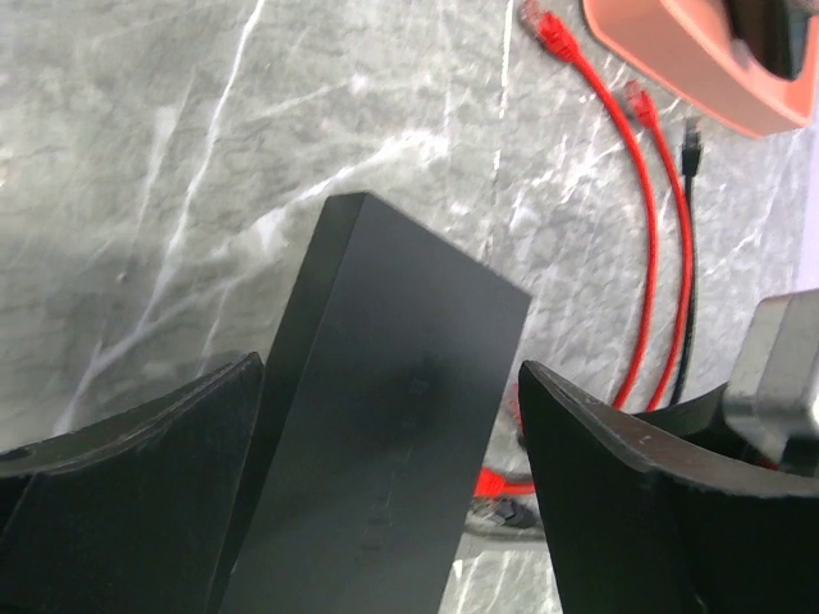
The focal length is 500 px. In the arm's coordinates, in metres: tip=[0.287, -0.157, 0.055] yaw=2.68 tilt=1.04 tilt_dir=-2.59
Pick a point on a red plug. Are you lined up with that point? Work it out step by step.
Red plug: pixel (544, 24)
Where the gripper would land if lowered straight down: (367, 365)
Offset right in the picture ~ 0.128 m
Offset up in the picture ~ 0.156 m
Picture right, in the arm's axes = (cos(yaw), sin(yaw)) = (cos(2.68), sin(2.68)) = (-0.895, 0.445)
Picture up, in the arm's axes = (-sin(yaw), cos(yaw)) = (-0.445, -0.895)
Move = offset right * picture right + offset up * picture up = 0.128 * (-0.895, 0.445) + 0.156 * (-0.445, -0.895) = (-0.184, -0.083) m
Goal = tip + move = (0.287, -0.157) + (-0.184, -0.083) = (0.103, -0.240) m
Length of the move = sqrt((-0.184)**2 + (-0.083)**2) = 0.202 m
Lined up (within 0.02 m)? 0.202 >= 0.02, so no
